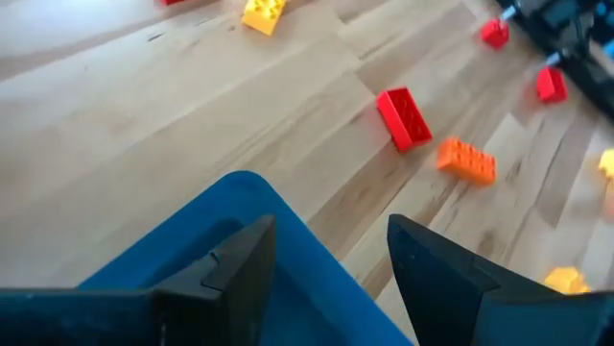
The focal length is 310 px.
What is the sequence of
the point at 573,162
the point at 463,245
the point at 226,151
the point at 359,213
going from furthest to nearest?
1. the point at 573,162
2. the point at 463,245
3. the point at 359,213
4. the point at 226,151

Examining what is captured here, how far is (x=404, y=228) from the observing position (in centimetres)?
9.2

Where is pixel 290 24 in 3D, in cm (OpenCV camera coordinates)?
(-2.0, -16.3, 33.3)

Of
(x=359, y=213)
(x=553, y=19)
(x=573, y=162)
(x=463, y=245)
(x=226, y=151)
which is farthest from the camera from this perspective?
(x=553, y=19)

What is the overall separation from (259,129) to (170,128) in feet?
0.239

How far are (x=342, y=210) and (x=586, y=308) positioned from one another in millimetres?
239

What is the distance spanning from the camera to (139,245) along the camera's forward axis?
211mm

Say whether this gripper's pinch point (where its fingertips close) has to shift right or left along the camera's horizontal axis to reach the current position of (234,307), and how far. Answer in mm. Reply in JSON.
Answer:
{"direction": "left", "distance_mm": 25}

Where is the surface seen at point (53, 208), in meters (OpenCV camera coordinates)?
(-0.167, 0.021, 0.201)

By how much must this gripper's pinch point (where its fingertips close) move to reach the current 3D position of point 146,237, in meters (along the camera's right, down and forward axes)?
(-0.121, 0.023, 0.102)

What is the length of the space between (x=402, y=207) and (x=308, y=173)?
0.329ft

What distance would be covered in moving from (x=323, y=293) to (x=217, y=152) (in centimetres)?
13.9

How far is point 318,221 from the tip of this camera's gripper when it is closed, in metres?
0.158

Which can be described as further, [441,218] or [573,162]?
[573,162]

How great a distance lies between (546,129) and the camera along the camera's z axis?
1.456 ft

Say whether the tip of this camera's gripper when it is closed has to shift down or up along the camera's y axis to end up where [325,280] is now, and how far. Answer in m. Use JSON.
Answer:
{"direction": "down", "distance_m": 0.054}

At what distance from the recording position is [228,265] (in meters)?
0.068

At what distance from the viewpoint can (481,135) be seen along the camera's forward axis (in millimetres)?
384

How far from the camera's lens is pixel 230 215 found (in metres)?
0.239

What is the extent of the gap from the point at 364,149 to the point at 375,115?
1.81 inches

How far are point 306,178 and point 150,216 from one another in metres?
0.127

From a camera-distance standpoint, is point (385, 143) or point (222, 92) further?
point (385, 143)

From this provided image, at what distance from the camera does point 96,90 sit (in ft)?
0.774

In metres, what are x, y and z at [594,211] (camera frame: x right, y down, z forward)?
(0.385, 0.048, 0.415)

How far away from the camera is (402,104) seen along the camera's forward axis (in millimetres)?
324

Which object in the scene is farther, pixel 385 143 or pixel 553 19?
pixel 553 19

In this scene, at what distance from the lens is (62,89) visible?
0.228m
